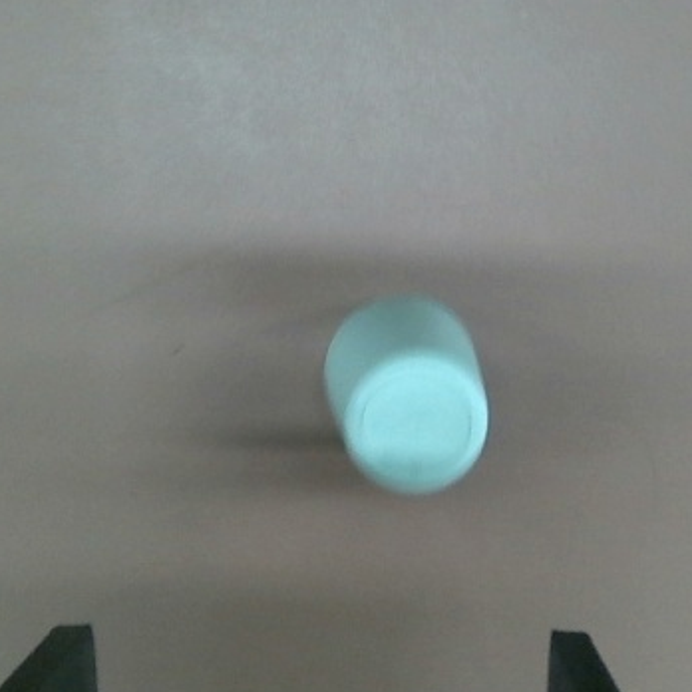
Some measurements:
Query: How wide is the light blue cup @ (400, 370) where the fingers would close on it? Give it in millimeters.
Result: About 59 millimeters
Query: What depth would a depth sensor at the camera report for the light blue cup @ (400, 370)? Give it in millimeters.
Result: About 292 millimeters
